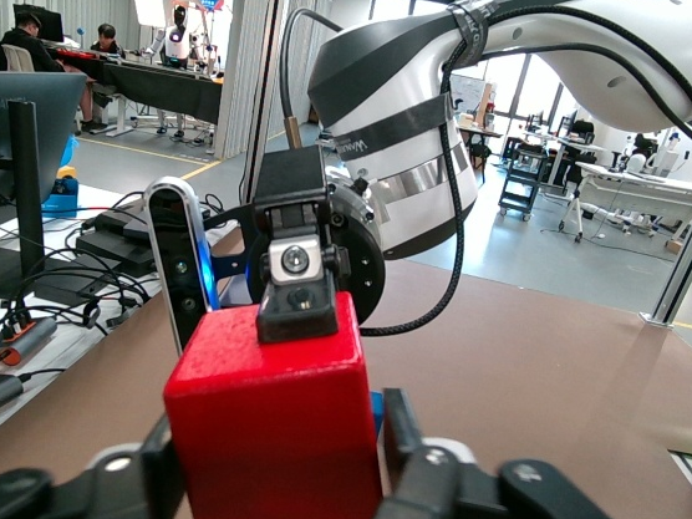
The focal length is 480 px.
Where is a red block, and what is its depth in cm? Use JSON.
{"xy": [273, 420], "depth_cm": 12.6}
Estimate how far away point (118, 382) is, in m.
0.711
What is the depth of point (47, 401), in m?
0.650
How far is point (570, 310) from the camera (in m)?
1.311
